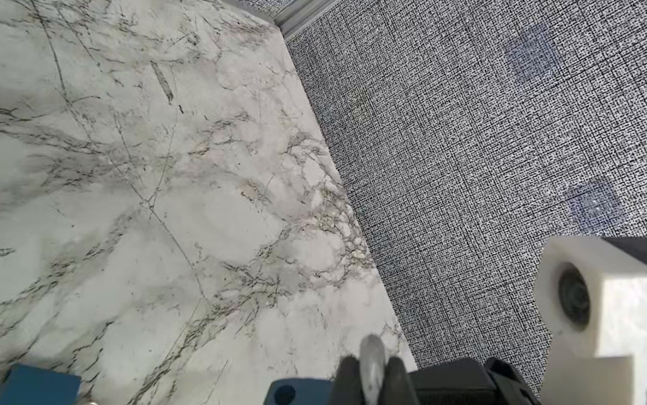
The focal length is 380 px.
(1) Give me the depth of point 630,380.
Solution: 11.4 centimetres
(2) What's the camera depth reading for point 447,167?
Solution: 61.5 centimetres
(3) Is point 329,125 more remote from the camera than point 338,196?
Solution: yes
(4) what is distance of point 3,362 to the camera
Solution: 24.0 centimetres
